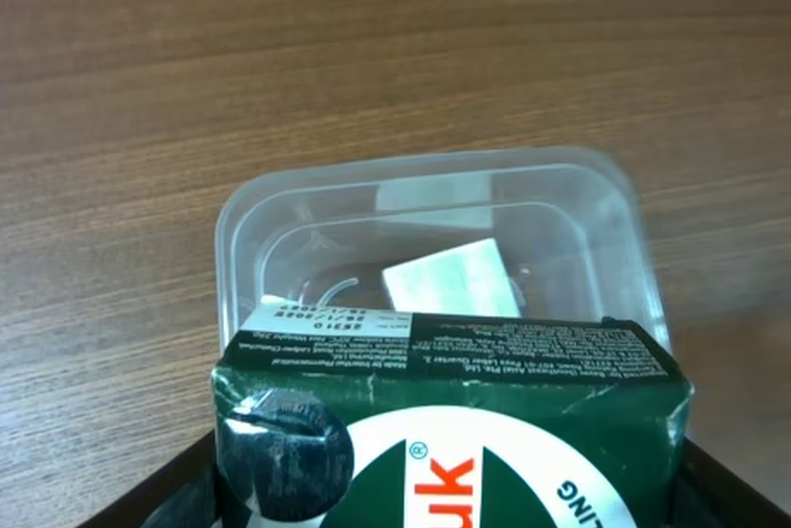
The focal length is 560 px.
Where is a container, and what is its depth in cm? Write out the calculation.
Position in the image: (351, 208)
Edge pixels: (215, 246), (645, 248)
Apparent span = √((645 - 215)² + (248 - 246)²) = 430 px
Real span ≈ 13.3 cm
Depth = focal length · real span / apparent span = 560 · 13.3 / 430 = 17.3 cm
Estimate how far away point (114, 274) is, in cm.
25.3
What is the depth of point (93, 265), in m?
0.253
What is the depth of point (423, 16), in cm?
30.4
